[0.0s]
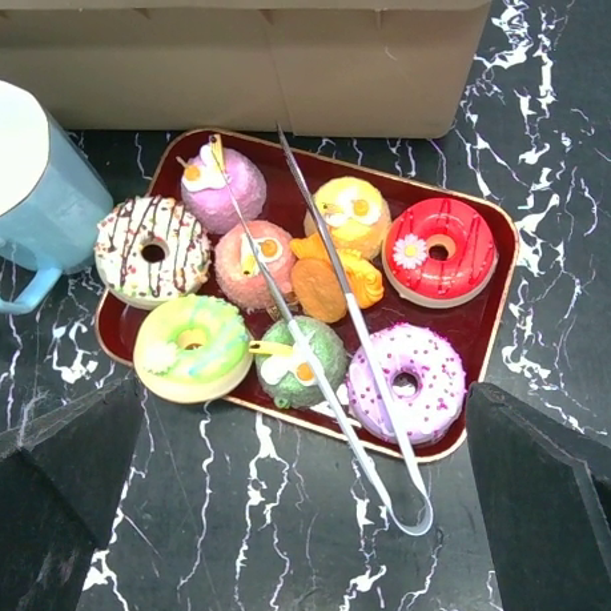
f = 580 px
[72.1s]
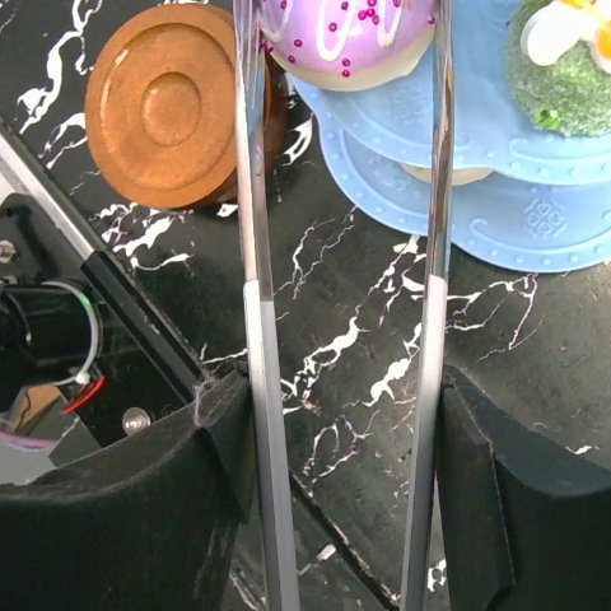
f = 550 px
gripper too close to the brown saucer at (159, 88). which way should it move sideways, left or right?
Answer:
Right.
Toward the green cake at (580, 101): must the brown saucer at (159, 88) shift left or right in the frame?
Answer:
Right.
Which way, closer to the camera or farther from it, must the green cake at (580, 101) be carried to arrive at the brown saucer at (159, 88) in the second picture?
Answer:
Farther.
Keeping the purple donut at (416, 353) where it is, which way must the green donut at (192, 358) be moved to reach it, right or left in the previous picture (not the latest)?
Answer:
Right.
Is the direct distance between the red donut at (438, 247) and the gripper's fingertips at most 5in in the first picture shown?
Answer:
No.
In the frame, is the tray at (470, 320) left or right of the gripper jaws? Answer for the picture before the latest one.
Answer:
Right.
